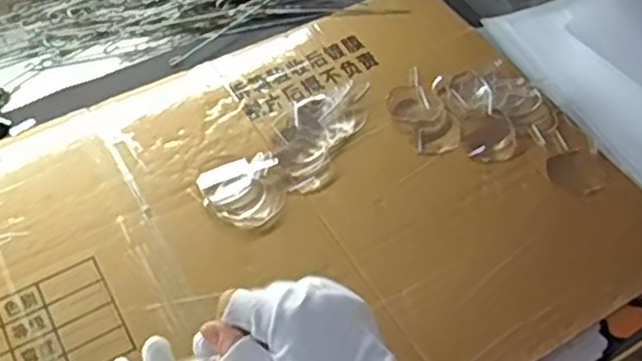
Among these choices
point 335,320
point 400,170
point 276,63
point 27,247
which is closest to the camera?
point 335,320

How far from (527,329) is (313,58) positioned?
34.4 cm

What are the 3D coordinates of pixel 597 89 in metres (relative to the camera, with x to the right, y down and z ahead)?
(0.274, -0.091, 0.694)

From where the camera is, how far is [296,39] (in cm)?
73.9

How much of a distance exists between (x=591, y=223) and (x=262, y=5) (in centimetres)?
40.4

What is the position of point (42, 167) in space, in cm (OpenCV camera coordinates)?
(-24.7, -1.1, 62.5)

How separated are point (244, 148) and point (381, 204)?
136 mm

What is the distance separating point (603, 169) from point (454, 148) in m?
0.14

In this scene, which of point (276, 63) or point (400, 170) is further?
point (276, 63)

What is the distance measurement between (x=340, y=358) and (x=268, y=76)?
1.234 ft

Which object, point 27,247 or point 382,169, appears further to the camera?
point 382,169

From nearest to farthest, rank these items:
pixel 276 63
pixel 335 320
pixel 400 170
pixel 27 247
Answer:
pixel 335 320, pixel 27 247, pixel 400 170, pixel 276 63

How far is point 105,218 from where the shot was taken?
59.5 cm

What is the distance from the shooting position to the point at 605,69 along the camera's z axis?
0.69 metres

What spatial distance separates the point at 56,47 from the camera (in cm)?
71.8

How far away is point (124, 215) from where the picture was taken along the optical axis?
0.60 metres

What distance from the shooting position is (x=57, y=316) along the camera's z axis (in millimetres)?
543

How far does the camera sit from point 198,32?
2.506 ft

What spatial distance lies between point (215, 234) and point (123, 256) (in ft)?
0.25

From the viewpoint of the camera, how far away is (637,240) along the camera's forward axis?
603 millimetres

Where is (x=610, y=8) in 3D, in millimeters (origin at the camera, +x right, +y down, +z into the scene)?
(302, -179, 729)

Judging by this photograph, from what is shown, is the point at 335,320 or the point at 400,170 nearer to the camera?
the point at 335,320

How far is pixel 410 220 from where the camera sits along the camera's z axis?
611mm
